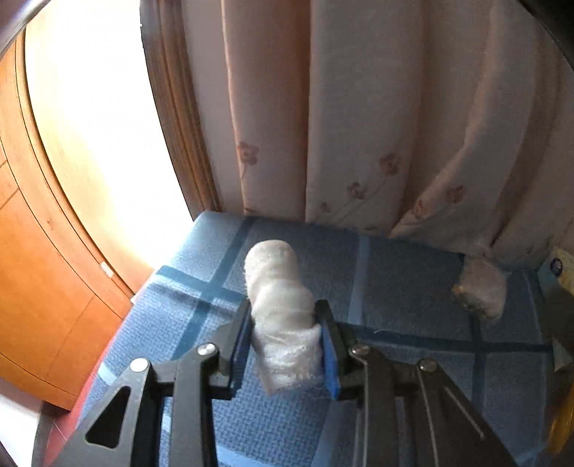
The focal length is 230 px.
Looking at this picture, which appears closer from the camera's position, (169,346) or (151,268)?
(169,346)

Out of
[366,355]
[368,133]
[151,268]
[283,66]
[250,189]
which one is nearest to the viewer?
[366,355]

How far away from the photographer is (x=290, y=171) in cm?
16.3

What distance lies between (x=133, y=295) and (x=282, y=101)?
1196mm

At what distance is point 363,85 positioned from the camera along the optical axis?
0.341 feet

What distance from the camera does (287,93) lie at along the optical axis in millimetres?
119

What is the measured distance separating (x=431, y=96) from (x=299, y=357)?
6.42 inches

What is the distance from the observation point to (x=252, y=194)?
7.29 inches

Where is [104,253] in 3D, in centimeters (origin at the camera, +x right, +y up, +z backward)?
(-79.8, -7.5, -75.5)

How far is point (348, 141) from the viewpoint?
0.135 meters

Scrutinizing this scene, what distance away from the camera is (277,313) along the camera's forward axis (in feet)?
0.306

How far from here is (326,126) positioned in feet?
0.424

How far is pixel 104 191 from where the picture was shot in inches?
27.78

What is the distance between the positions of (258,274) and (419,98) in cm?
14.2

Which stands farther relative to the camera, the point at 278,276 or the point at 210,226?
the point at 210,226

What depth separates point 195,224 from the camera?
0.212m

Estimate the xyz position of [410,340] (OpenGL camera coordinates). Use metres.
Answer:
(0.080, -0.067, -0.119)

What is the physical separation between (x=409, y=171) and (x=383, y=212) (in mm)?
41

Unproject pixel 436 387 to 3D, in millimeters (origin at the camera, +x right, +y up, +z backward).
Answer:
(49, -49, -49)

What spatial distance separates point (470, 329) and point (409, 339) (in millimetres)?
56

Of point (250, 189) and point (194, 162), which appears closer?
point (250, 189)

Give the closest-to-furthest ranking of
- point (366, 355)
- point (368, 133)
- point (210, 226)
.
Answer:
point (366, 355) < point (368, 133) < point (210, 226)

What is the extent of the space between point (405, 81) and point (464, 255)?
15.6 cm
